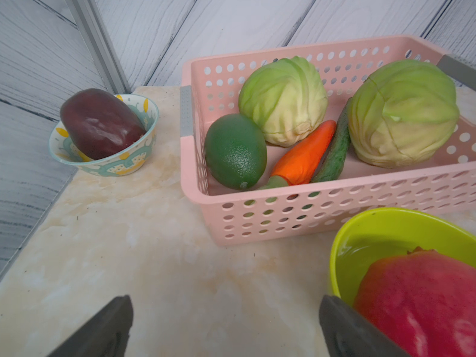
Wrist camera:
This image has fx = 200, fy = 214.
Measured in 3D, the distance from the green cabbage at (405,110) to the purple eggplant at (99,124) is 27.7 centimeters.
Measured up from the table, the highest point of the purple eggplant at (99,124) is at 7.9 centimeters.
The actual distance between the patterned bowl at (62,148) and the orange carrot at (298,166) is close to 24.3 centimeters.
